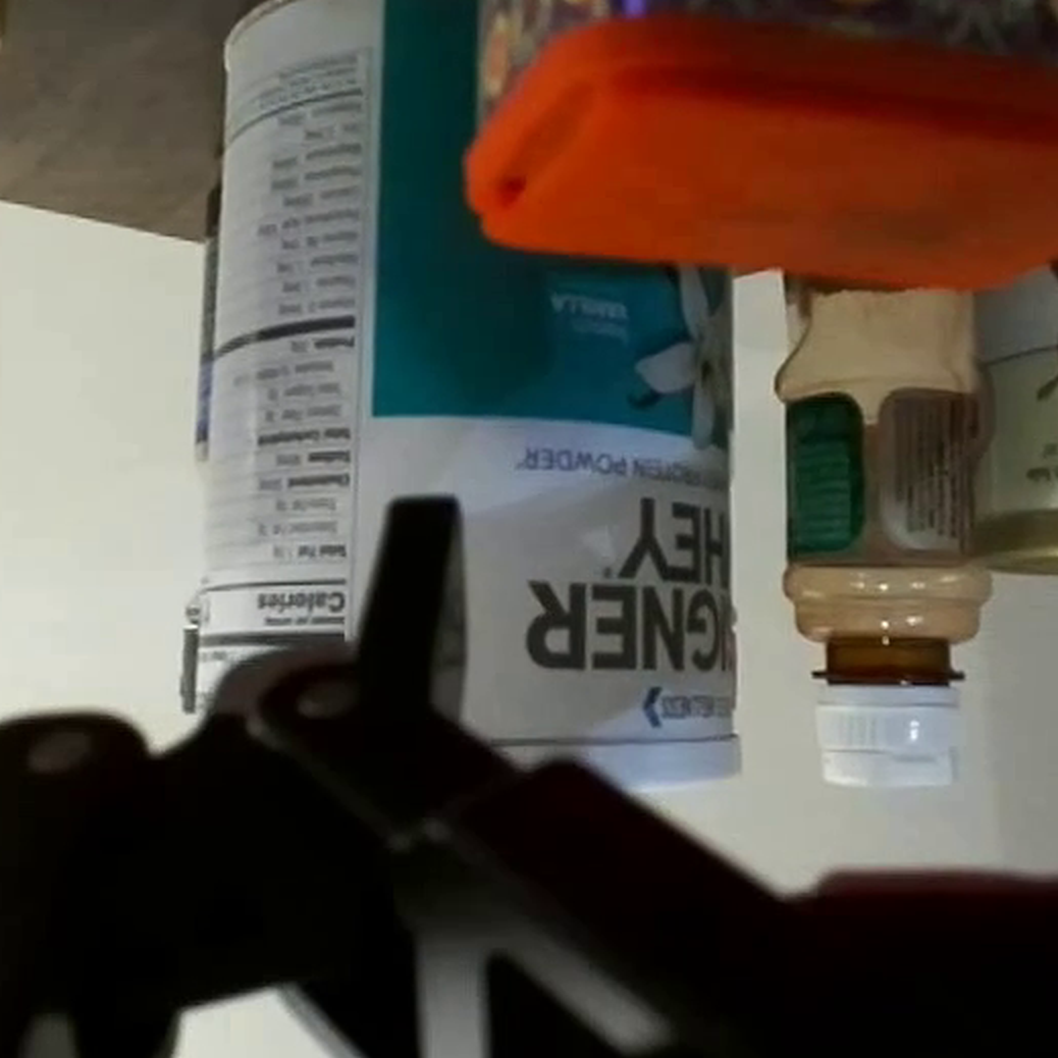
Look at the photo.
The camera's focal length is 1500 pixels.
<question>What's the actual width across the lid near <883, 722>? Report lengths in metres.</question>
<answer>0.028</answer>
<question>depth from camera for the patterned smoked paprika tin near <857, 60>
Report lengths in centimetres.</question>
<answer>11.9</answer>
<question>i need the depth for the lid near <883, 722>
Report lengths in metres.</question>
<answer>0.302</answer>
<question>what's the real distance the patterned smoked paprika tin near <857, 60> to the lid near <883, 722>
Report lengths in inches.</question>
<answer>8.2</answer>
